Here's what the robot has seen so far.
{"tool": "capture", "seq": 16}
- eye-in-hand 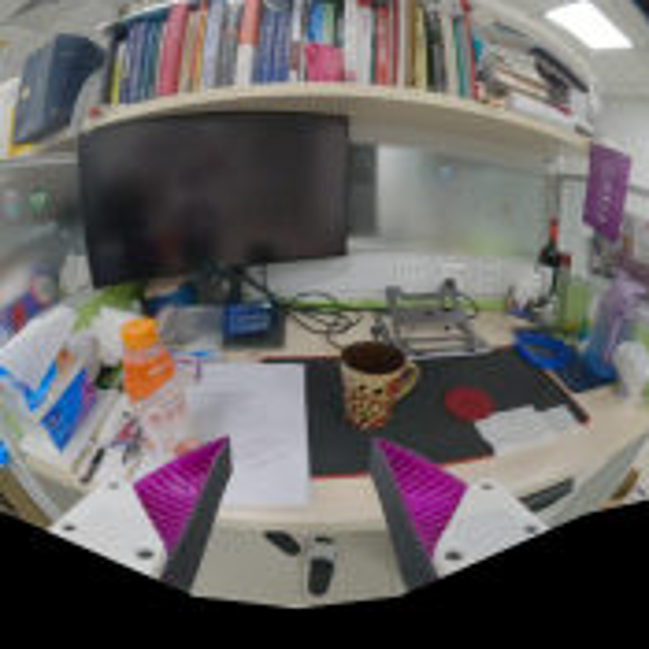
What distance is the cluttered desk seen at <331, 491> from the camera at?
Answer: 383 millimeters
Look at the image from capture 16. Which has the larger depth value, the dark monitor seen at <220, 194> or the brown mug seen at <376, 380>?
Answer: the dark monitor
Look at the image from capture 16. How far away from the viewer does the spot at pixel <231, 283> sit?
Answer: 768 millimeters
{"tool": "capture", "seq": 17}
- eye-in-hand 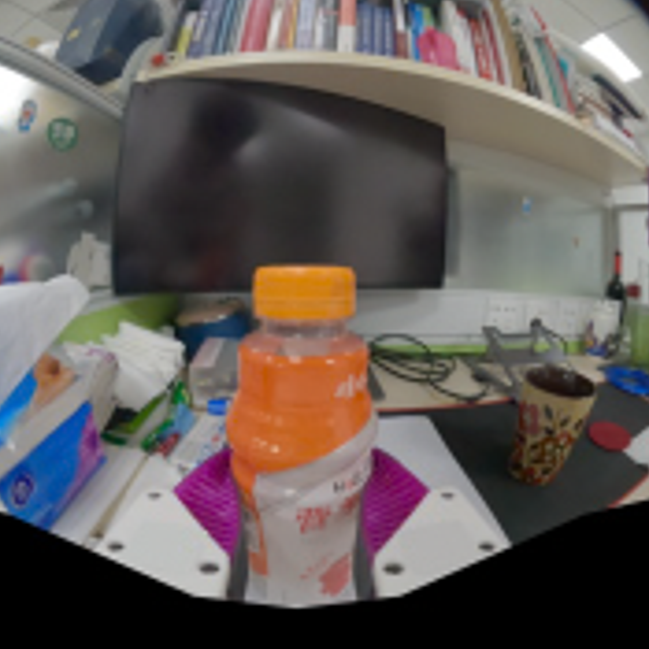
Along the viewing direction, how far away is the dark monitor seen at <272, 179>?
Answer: 451 millimeters
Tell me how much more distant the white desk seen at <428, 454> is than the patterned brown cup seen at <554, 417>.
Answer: 89 millimeters
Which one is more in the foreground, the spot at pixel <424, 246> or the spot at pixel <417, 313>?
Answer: the spot at pixel <424, 246>
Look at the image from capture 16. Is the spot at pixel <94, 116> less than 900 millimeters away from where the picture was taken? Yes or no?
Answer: yes
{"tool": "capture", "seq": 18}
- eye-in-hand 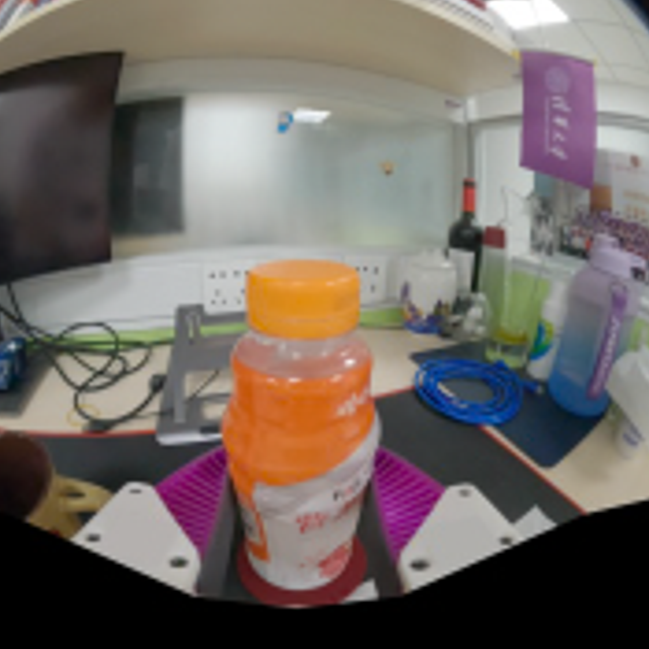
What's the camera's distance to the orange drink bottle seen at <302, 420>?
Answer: 87 millimeters
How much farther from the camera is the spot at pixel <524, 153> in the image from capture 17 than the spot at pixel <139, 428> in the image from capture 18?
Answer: 306 millimeters
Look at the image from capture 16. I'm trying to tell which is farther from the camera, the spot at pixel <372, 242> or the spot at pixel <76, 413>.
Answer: the spot at pixel <372, 242>
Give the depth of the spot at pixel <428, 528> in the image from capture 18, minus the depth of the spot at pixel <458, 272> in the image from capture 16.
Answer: -747 millimeters
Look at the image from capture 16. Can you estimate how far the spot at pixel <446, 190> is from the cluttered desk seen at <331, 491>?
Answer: 735 millimeters
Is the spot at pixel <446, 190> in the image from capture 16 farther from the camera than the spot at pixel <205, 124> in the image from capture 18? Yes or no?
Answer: yes
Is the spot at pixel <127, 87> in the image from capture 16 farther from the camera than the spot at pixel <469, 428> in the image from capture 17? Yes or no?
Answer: yes
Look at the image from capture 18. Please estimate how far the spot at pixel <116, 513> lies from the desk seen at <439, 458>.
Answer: 279 millimeters
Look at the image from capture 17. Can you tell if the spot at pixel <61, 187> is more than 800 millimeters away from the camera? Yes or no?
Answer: no
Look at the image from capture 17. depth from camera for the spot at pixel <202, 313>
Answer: 613 millimeters
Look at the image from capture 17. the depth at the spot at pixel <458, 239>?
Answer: 638 millimeters
